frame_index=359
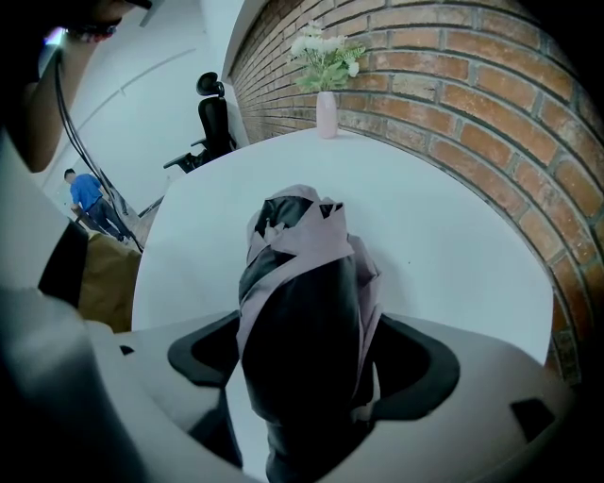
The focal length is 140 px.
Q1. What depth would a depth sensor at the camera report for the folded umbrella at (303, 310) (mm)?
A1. 74 mm

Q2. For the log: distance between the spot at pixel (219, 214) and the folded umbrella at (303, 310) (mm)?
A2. 192 mm

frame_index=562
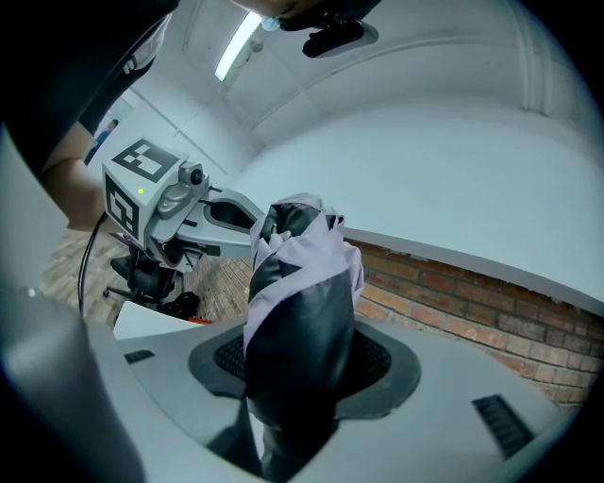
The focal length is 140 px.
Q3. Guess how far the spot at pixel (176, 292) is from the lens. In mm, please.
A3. 1495 mm

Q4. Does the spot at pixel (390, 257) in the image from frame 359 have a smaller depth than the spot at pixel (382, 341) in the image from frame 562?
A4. no

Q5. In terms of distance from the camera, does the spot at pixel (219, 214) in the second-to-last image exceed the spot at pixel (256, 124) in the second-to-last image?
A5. no

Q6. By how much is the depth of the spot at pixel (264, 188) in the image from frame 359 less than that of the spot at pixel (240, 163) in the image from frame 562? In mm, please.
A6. 2182 mm

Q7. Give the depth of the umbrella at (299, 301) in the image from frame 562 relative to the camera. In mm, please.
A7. 69 mm

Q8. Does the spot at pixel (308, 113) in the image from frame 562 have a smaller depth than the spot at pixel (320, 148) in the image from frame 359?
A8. no

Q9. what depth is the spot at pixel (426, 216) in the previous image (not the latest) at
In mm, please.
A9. 149 mm

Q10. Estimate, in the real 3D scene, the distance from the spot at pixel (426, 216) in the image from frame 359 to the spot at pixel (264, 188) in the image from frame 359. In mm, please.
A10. 237 mm

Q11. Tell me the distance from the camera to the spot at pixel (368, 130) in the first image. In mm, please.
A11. 331 mm

